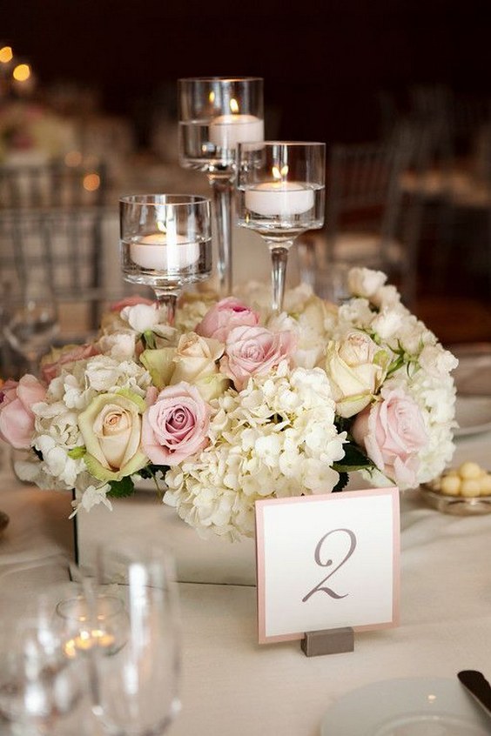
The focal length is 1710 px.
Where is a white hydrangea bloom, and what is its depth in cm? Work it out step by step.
Pixel: (259, 451)
Edge pixels: (184, 519), (329, 389)
Span in pixels = √((329 − 184)² + (519 − 389)²) = 195 px
Real span ≈ 17.4 cm
Depth = focal length × real span ÷ span in pixels = 1710 × 17.4 ÷ 195 = 152.6 cm
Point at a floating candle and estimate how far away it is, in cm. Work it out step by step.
Pixel: (279, 198)
Edge pixels: (245, 199), (312, 197)
Span in pixels = √((312 − 245)² + (199 − 197)²) = 67 px
Real span ≈ 6.9 cm
Depth = focal length × real span ÷ span in pixels = 1710 × 6.9 ÷ 67 = 176.1 cm
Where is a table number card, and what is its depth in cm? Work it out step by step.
Pixel: (327, 563)
Edge pixels: (259, 620), (397, 504)
Span in pixels = √((397 − 259)² + (620 − 504)²) = 180 px
Real span ≈ 16.1 cm
Depth = focal length × real span ÷ span in pixels = 1710 × 16.1 ÷ 180 = 153.0 cm
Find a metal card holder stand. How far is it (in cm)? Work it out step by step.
Pixel: (328, 641)
Edge pixels: (300, 645), (353, 638)
Span in pixels = √((353 − 300)² + (645 − 638)²) = 53 px
Real span ≈ 4.8 cm
Depth = focal length × real span ÷ span in pixels = 1710 × 4.8 ÷ 53 = 154.9 cm
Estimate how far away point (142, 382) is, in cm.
156.5
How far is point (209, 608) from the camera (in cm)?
160.0
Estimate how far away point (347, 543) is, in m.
1.527
